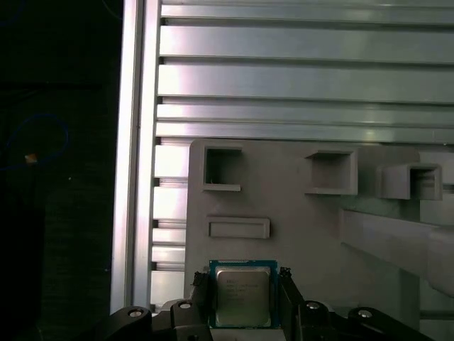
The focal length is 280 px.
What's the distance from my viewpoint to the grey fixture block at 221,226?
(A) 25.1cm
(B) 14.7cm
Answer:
(A)
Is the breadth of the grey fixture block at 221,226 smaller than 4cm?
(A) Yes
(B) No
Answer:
(A)
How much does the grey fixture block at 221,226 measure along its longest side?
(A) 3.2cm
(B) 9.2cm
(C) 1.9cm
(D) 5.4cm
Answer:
(D)
